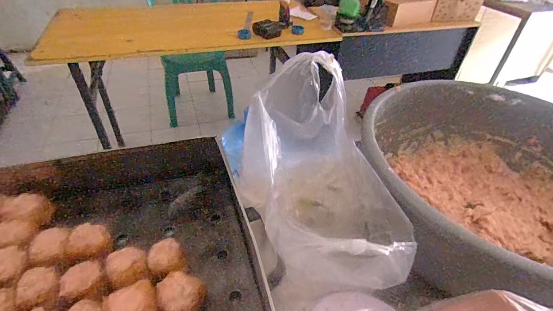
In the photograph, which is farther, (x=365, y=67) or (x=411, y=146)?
(x=365, y=67)

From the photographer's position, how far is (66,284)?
35.1cm

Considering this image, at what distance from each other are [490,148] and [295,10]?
48.43 inches

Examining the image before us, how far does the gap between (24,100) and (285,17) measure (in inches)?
84.71

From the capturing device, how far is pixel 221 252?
1.416 ft

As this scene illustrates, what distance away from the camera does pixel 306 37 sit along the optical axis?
1.37 m

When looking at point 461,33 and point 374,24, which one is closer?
point 374,24

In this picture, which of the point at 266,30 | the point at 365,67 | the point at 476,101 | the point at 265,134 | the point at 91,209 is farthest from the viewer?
the point at 365,67

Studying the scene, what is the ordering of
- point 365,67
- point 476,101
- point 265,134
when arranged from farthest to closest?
point 365,67 → point 476,101 → point 265,134

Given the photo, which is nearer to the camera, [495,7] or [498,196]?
[498,196]

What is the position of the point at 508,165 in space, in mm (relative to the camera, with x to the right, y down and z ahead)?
(413, 18, 543)

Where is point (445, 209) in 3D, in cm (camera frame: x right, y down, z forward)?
(22.8, 7.2, 41.3)

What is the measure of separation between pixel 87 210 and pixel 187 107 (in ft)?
6.00

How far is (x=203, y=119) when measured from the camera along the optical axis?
86.51 inches

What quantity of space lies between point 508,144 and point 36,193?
768 millimetres

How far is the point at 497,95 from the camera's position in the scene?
0.52m

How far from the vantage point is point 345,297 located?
1.150 feet

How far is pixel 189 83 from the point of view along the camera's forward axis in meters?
2.24

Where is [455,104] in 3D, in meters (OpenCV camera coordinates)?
(0.321, -0.091, 0.548)

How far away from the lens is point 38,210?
425 millimetres

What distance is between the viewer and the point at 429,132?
572 millimetres

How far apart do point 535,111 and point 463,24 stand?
126.2 centimetres

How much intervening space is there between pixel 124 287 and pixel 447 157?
55.3 cm
